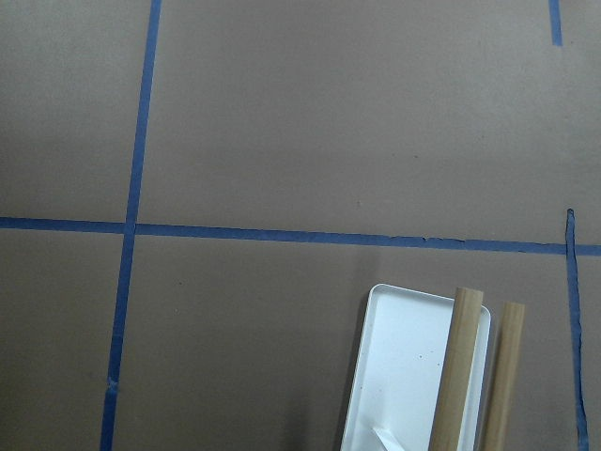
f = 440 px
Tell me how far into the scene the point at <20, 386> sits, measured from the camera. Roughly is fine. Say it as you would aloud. thirty-seven centimetres
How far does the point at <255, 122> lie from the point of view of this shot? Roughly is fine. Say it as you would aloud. forty-one centimetres
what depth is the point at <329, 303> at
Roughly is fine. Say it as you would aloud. thirty-eight centimetres
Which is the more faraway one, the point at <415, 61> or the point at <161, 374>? the point at <415, 61>
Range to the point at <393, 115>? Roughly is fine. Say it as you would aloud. forty-two centimetres
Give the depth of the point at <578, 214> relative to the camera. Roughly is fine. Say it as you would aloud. forty centimetres
